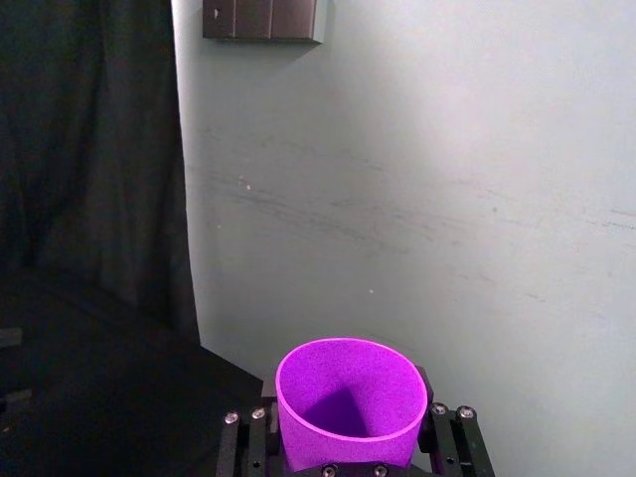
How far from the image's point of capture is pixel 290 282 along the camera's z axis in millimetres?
868

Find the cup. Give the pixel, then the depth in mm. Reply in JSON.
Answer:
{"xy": [348, 398], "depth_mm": 159}

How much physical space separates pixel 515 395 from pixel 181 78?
940 mm

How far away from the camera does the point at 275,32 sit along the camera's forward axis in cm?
71.0

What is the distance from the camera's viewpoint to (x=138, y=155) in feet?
2.820

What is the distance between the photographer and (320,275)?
2.691 feet

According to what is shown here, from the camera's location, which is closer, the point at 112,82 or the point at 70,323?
the point at 70,323

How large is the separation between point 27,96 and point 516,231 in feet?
2.862

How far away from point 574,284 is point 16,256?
3.285 feet

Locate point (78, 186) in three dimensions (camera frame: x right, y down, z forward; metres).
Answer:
(-0.504, -0.112, 0.818)

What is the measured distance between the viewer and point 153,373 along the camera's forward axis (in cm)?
53.7

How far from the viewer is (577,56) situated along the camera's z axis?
51.8cm

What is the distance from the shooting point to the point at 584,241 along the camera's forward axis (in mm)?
561

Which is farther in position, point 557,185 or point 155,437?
point 557,185

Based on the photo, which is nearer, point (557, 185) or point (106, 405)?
point (106, 405)

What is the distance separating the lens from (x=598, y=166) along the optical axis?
53.3 cm

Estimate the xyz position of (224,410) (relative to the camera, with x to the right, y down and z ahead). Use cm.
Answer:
(-11.7, 21.5, 48.8)

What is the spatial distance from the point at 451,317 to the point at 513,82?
15.37 inches

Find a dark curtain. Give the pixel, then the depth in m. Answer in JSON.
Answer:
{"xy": [90, 150], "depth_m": 0.813}
